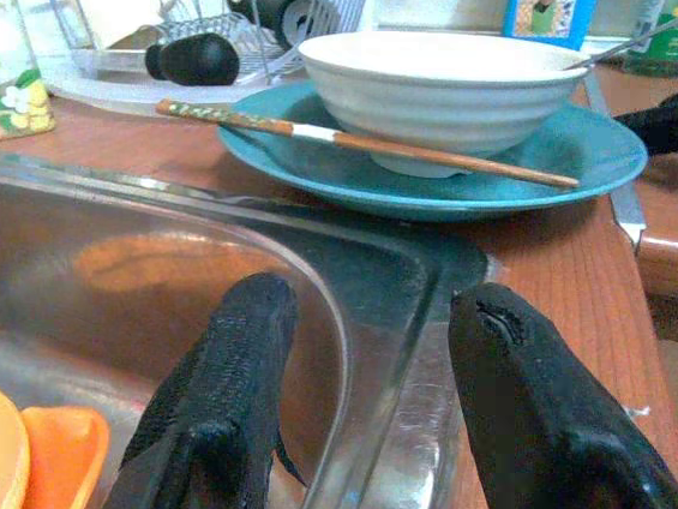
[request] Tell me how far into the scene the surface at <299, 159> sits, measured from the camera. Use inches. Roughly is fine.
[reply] 11 in
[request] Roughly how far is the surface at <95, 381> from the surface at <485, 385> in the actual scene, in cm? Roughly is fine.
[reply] 33 cm
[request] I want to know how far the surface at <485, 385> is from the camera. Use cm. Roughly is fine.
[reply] 8 cm
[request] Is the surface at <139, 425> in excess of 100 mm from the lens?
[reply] no
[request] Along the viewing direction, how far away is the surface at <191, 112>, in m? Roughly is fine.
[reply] 0.27 m
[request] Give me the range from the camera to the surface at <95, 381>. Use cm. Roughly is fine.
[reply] 34 cm
